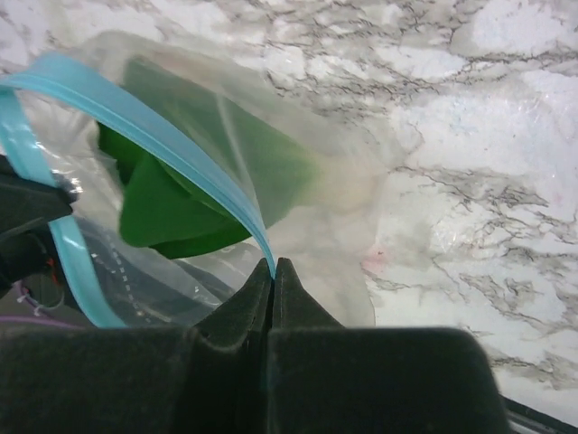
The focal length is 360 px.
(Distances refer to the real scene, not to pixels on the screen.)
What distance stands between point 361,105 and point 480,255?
0.19 meters

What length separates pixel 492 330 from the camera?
364 mm

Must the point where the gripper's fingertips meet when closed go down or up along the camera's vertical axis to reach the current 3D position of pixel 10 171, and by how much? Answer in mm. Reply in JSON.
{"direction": "up", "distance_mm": 41}

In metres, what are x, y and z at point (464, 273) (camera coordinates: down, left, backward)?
(0.055, -0.175, -0.355)

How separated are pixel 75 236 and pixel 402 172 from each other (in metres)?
0.28

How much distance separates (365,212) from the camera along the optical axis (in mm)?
366

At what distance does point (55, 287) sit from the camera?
53.6cm

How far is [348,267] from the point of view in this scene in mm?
390

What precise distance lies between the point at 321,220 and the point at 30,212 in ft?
0.88

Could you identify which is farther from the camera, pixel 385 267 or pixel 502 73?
pixel 385 267

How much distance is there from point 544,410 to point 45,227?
0.67 meters

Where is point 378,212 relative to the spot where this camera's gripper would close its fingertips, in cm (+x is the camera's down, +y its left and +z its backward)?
(-2.6, -9.5, -21.3)

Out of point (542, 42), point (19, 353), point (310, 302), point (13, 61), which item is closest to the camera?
point (19, 353)

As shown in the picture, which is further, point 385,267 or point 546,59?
point 385,267

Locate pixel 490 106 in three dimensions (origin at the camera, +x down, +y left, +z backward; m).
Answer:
(-0.098, -0.174, -0.305)

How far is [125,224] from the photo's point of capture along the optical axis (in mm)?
177

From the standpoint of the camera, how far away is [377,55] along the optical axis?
0.32m

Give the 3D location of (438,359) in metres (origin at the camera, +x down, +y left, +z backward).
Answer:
(0.013, -0.013, -0.032)

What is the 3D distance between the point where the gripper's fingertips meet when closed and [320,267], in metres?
0.26

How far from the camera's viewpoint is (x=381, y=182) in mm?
352

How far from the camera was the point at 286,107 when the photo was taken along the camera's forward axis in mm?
356

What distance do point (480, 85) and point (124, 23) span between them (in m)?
0.37

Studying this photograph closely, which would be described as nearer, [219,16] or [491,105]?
[491,105]

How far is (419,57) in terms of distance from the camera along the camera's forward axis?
0.31 meters

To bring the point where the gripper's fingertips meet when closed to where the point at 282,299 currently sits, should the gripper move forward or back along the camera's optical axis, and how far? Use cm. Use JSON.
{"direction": "back", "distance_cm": 5.2}

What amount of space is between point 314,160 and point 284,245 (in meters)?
0.10

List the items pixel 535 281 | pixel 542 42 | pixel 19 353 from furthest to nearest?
1. pixel 535 281
2. pixel 542 42
3. pixel 19 353
